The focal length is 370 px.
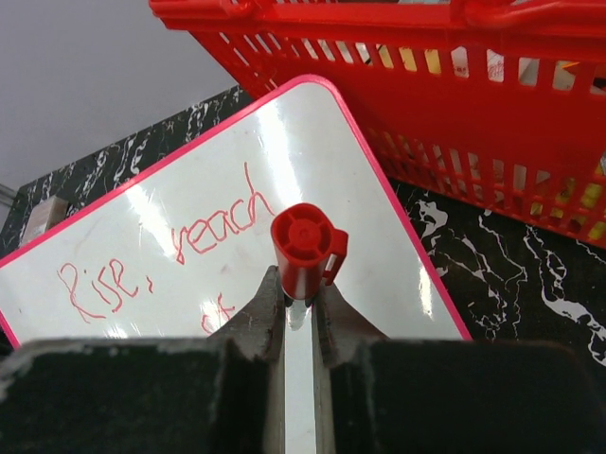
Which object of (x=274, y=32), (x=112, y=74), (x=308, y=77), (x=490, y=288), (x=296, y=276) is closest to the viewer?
(x=296, y=276)

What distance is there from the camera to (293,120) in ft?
0.90

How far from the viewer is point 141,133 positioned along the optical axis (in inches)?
27.89

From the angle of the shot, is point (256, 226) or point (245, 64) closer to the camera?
point (256, 226)

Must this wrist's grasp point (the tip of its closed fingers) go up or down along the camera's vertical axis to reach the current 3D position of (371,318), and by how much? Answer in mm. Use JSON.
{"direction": "down", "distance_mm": 45}

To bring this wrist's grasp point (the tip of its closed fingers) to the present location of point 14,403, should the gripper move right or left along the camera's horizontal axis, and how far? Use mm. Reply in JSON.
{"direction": "left", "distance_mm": 22}

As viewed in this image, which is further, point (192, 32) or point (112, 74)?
point (112, 74)

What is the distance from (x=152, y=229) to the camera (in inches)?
11.93

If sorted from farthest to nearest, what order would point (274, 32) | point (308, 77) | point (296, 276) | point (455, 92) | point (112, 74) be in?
point (112, 74) → point (308, 77) → point (274, 32) → point (455, 92) → point (296, 276)

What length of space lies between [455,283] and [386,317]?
102 millimetres

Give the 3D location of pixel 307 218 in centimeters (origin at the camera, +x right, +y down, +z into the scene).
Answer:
(0.0, -0.3, 8.3)

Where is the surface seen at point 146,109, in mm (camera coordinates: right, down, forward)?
(-295, -225, 678)

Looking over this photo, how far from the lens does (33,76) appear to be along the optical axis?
605 millimetres

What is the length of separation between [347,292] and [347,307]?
177 mm

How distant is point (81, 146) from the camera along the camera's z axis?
2.447ft

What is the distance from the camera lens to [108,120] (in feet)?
2.28

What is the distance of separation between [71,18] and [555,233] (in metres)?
0.67

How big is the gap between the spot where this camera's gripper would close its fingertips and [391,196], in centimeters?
14.2

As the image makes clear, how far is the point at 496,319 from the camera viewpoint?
0.31 metres

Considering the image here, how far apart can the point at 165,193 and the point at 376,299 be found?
0.19 meters

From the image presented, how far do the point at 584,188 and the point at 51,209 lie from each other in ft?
2.56

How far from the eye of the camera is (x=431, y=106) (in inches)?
9.51

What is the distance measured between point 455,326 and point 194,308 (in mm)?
201

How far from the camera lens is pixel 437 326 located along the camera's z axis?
264 mm

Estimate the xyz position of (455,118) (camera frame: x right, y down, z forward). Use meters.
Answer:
(0.097, -0.073, 0.240)

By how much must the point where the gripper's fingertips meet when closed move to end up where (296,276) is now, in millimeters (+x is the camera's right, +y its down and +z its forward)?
(-1, -8, -59)
